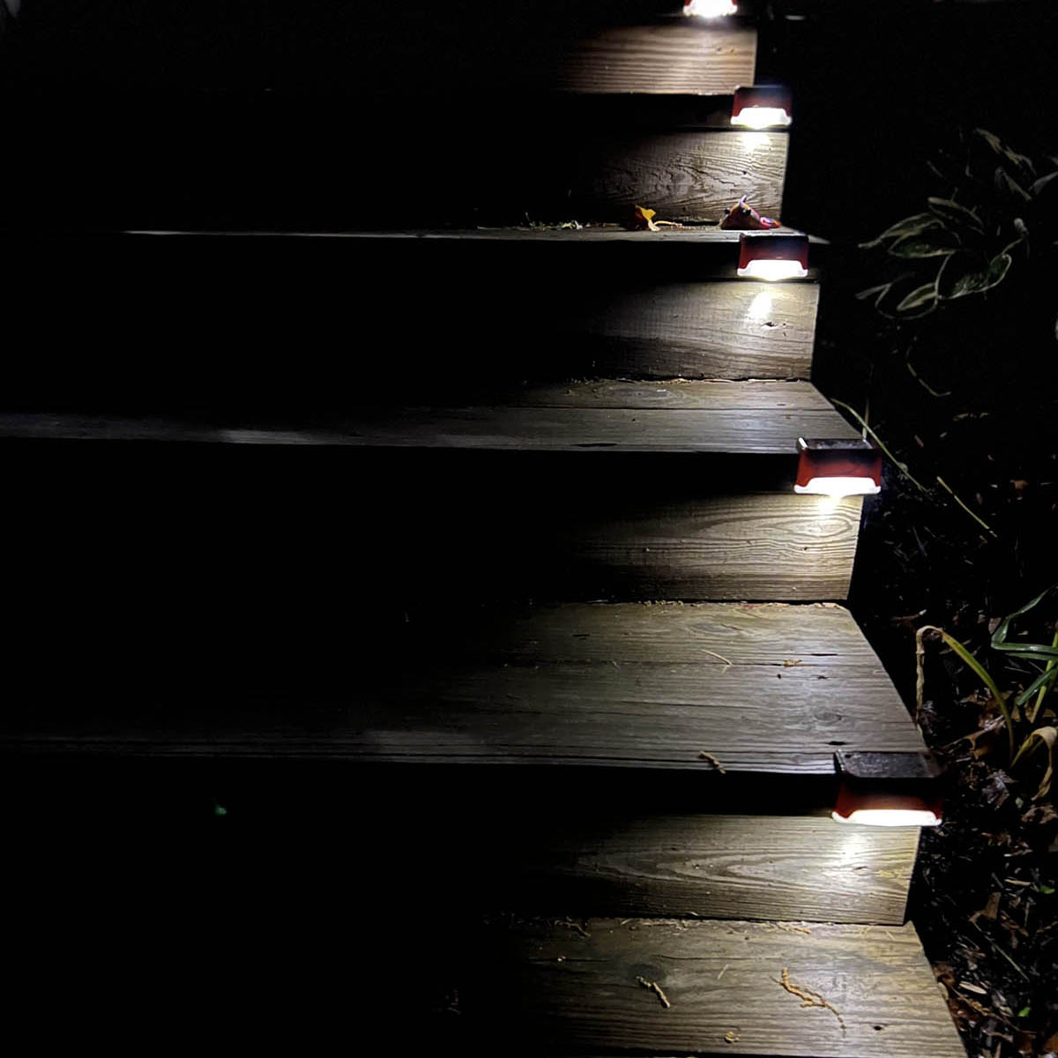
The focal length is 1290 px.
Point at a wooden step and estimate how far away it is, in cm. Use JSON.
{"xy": [495, 756], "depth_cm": 135.3}
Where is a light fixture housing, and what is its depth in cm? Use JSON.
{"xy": [888, 788], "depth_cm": 132.9}
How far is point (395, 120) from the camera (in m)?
1.998
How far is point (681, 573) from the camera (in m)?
1.654
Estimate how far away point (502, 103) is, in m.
1.977
